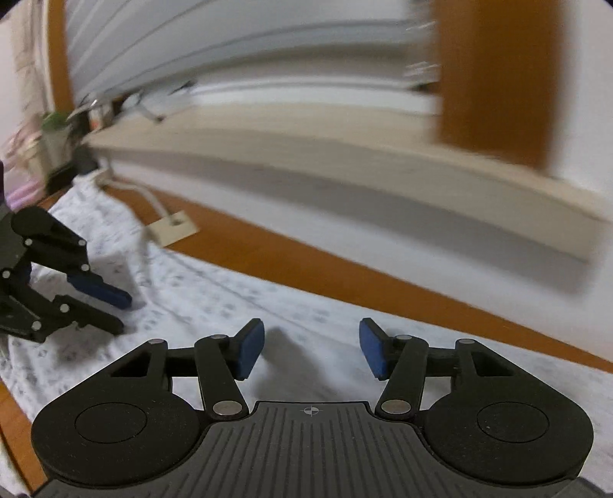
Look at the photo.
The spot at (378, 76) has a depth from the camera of 23.3 centimeters.
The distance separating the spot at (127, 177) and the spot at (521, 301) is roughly 62.7 centimeters.
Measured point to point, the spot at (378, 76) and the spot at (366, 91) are 2.1 centimeters apart.
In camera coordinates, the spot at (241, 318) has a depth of 19.0 centimeters.
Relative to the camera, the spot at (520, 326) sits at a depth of 17.3 centimeters.
